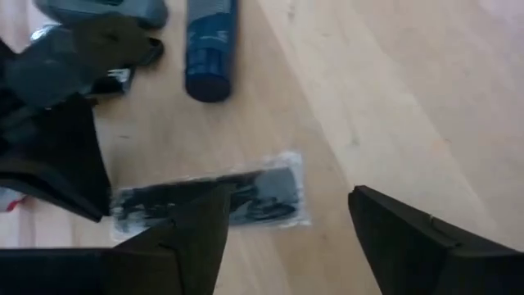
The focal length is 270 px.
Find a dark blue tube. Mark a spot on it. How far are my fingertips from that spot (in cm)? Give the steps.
Where the fingertips would meet: at (288, 194), depth ≈ 10.9 cm
Dark blue tube: at (211, 49), depth ≈ 15.7 cm
Forward = object depth − fingertip depth = 15.7 − 10.9 = 4.8 cm
Right of the fingertips ≈ -4.1 cm
Down from the fingertips ≈ -7.8 cm
Distance = √(forward² + right² + down²) = √(4.8² + (-4.1)² + (-7.8)²) = 10.0 cm
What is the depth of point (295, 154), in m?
0.154
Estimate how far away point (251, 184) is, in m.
0.157
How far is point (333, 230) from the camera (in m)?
0.137
